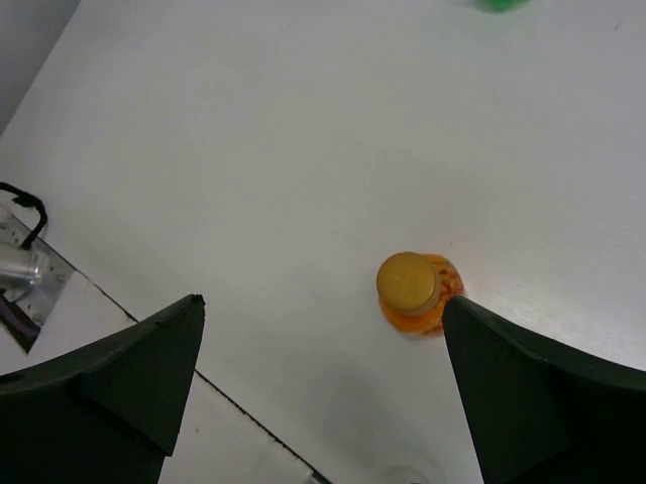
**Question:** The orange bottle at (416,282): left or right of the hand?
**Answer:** right

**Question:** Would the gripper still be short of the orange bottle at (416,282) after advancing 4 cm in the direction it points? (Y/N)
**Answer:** Y

